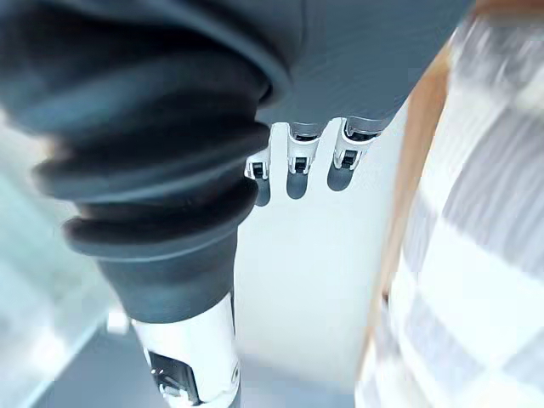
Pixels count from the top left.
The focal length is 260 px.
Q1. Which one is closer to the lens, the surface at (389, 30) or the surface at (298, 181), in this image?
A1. the surface at (389, 30)

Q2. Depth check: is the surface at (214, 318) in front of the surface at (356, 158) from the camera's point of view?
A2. yes

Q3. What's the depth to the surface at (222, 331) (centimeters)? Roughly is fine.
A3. 8 cm

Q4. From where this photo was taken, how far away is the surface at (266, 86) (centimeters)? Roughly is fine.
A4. 6 cm

